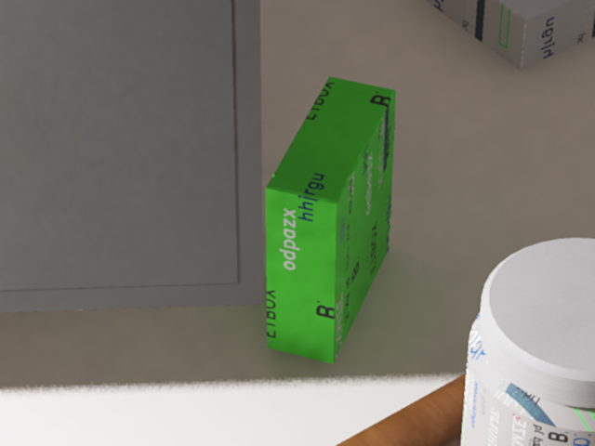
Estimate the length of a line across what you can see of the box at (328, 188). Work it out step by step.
True size ≈ 11.2 cm
Edges: (321, 360), (333, 77)
Apparent size = sqrt((333 - 321)^2 + (360 - 77)^2) = 283 px
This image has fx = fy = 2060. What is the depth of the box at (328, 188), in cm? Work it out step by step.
Depth = focal length * true size / apparent size = 2060 * 11.2 / 283 = 81.5 cm
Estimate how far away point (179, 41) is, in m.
0.65
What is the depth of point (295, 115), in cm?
93.4
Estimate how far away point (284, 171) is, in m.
0.77
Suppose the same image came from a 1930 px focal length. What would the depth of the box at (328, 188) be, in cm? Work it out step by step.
Depth = focal length * true size / apparent size = 1930 * 11.2 / 283 = 76.4 cm
